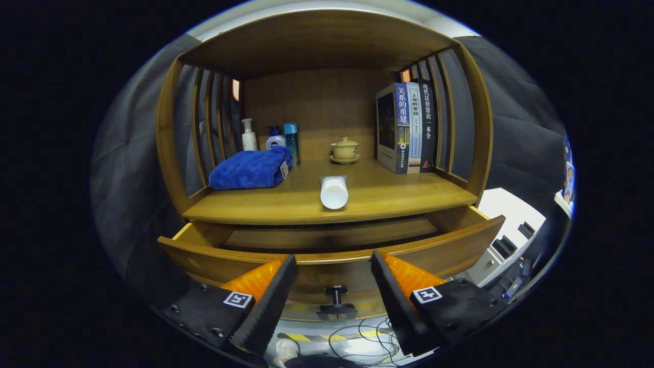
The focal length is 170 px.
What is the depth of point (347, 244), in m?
0.354
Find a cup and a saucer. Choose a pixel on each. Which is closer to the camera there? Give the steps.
Cup: at (332, 183), depth ~ 24.2 cm
Saucer: at (346, 161), depth ~ 49.6 cm
Depths: 24.2 < 49.6
Closer: cup
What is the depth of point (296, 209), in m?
0.257
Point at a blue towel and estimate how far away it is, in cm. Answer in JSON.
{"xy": [248, 171], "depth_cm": 32.5}
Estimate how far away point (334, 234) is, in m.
0.388
